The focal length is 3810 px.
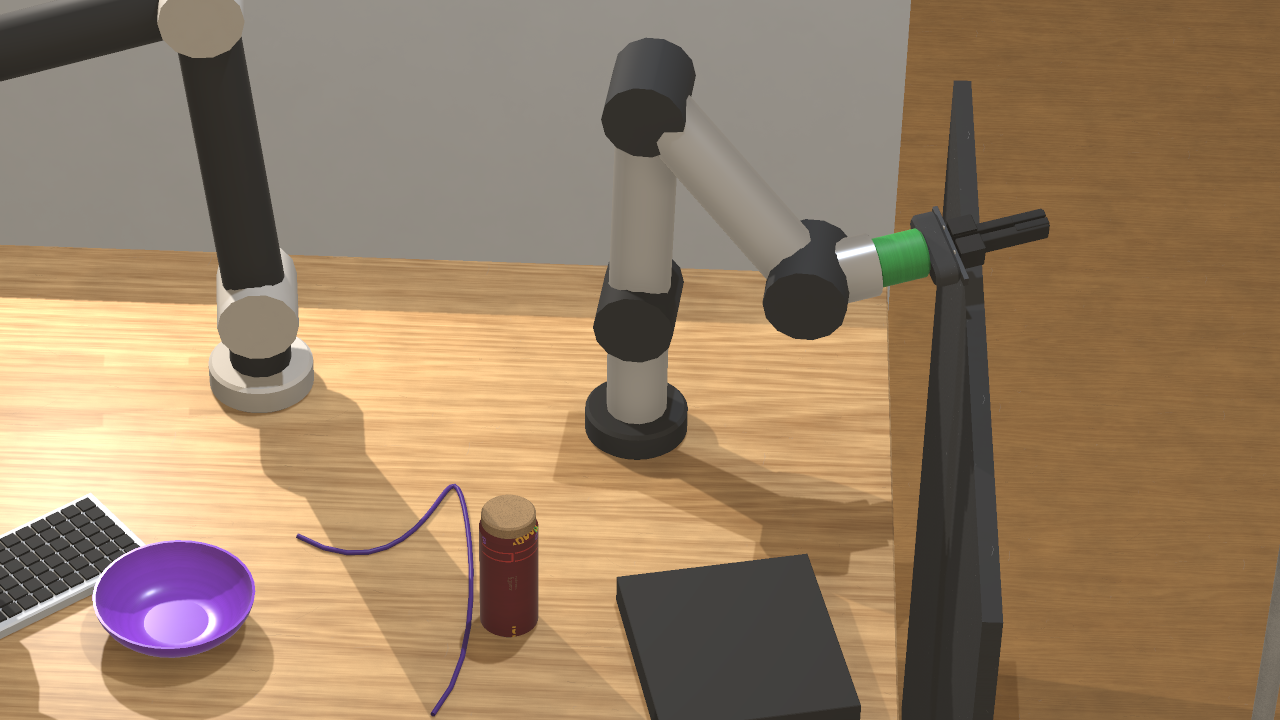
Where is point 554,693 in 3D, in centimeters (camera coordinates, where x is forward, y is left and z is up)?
(393.6, 8.8, -34.4)

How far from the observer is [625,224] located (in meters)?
4.059

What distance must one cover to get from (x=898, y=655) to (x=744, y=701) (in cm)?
118.1

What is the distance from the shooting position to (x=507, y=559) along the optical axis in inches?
154.54

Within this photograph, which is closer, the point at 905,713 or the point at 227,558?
the point at 227,558

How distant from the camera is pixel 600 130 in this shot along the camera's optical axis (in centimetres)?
450.0

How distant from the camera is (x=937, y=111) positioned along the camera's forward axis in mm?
6020

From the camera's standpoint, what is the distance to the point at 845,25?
4.396 m

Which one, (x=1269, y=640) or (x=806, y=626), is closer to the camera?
(x=806, y=626)

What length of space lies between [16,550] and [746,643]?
79.0 cm

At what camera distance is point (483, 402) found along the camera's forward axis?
430.4 cm

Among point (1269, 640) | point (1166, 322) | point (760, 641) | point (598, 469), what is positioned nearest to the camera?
point (760, 641)

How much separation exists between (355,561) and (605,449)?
0.323m

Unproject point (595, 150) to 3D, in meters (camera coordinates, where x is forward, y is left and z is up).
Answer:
(4.518, 0.053, 0.248)

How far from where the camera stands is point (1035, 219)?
157.99 inches

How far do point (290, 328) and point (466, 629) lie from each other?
436 millimetres

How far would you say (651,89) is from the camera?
154.55 inches

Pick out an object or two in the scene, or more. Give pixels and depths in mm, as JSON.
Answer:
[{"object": "jar", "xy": [508, 566], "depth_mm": 3931}]
